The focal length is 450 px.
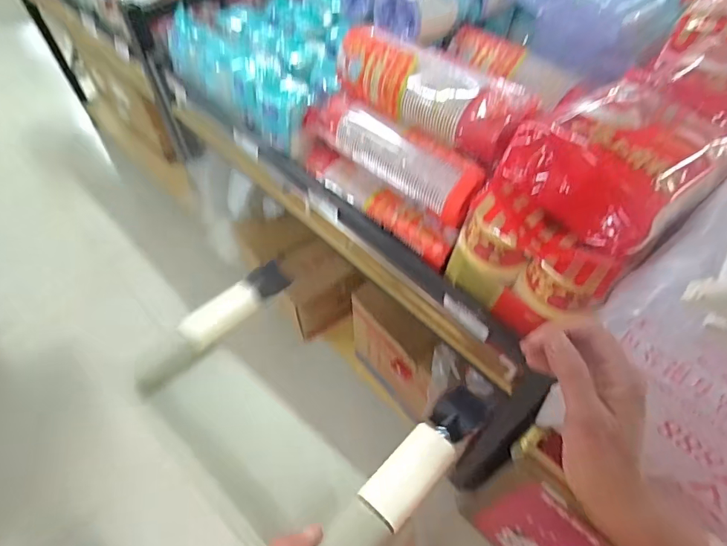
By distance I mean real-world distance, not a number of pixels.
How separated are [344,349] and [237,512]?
3.659 ft

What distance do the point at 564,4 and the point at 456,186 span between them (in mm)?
587

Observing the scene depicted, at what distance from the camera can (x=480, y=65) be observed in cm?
106.0

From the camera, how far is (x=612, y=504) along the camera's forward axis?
11.08 inches

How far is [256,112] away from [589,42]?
29.53 inches

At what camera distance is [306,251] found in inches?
53.93

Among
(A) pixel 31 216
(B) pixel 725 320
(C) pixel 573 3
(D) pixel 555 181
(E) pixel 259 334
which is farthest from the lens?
(A) pixel 31 216

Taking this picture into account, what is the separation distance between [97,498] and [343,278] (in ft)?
3.412

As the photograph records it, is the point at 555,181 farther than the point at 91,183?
No

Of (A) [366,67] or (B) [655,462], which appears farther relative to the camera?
(A) [366,67]

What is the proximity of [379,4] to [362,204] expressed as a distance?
19.51 inches

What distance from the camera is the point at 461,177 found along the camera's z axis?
0.775 m

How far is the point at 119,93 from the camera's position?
187.0 centimetres

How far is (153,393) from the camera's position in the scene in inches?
15.44

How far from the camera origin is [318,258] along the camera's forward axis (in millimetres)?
1364

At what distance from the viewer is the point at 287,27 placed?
1159mm

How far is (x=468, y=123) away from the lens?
765mm

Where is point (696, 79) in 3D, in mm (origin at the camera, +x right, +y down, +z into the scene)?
(525, -304, 716)

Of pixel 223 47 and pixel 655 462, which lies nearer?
pixel 655 462

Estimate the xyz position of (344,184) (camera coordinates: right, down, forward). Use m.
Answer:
(-0.039, -0.184, 0.940)

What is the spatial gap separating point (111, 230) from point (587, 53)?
1.833m

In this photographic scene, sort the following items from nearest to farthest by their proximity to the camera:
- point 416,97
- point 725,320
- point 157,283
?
point 725,320 → point 416,97 → point 157,283

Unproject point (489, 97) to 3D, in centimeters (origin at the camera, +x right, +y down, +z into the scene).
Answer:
(20.7, -28.9, 74.6)
